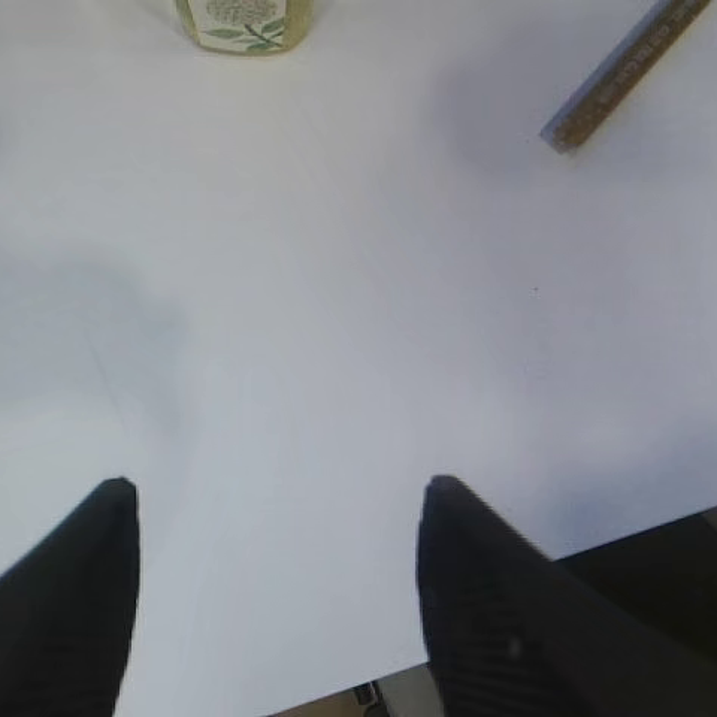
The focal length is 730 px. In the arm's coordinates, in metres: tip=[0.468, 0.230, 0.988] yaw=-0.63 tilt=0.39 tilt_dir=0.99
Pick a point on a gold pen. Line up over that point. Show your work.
Gold pen: at (623, 72)
Spot straight below the gripper: (282, 415)
Offset right in the image ~ 0.149 m
Offset up in the image ~ 0.153 m
Image right, in the arm's axes = (cos(yaw), sin(yaw)) = (cos(-0.63), sin(-0.63)) = (0.808, -0.589)
Image up, in the arm's axes = (-sin(yaw), cos(yaw)) = (0.589, 0.808)
Move = offset right * image right + offset up * image up = 0.149 * (0.808, -0.589) + 0.153 * (0.589, 0.808) = (0.211, 0.036) m
Target = tip + move = (0.468, 0.230) + (0.211, 0.036) = (0.679, 0.266) m
Distance to move = sqrt(0.211**2 + 0.036**2) = 0.214 m
Lined up already (within 0.02 m)? 0.214 >= 0.02, so no
